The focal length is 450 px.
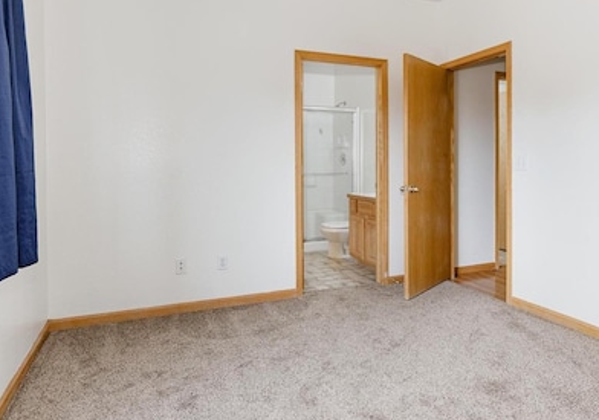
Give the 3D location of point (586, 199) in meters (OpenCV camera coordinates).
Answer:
(1.88, -0.07, 2.74)

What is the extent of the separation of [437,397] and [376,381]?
1.09 ft

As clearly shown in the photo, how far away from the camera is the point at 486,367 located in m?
2.40

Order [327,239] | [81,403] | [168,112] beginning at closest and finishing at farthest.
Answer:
[81,403], [168,112], [327,239]

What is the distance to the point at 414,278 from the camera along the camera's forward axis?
3717 mm

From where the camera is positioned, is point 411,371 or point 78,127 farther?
point 78,127

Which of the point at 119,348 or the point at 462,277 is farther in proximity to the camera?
the point at 462,277

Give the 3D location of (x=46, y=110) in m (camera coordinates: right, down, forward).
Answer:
(-1.66, -0.67, 3.24)

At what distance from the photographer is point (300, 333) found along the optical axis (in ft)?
9.99

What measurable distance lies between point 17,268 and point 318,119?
465 centimetres

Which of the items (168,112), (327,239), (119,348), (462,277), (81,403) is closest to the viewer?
(81,403)

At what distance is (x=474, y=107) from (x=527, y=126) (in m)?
1.23

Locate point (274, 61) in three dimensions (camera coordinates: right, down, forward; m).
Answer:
(-0.19, -1.21, 3.70)

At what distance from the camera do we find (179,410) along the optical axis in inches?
85.2

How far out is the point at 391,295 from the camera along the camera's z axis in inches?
150

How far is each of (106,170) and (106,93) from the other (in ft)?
1.76

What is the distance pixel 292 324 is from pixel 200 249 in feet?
3.10

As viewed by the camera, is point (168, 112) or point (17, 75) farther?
point (168, 112)

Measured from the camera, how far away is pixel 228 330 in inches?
124

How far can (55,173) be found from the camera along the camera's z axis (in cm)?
329

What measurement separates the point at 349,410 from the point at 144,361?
1289 mm

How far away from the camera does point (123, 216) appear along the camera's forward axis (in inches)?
135

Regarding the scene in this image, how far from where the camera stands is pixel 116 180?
3.40 m
